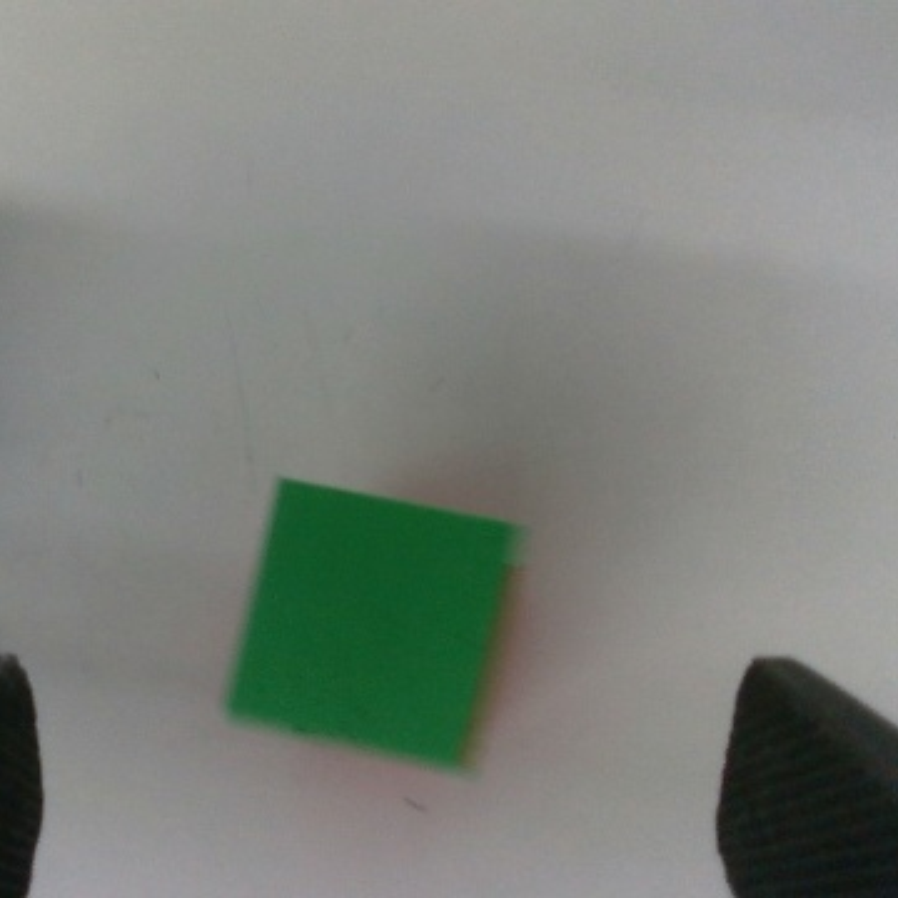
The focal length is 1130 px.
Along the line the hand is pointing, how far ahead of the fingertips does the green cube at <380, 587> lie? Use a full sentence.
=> Ignoring sideways offset, the green cube at <380, 587> is ahead of the fingertips along the tool axis by 9.8 centimeters.
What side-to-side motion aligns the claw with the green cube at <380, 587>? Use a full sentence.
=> The side-to-side move that centers the gripper on the green cube at <380, 587> is 0.5 centimeters to the right.
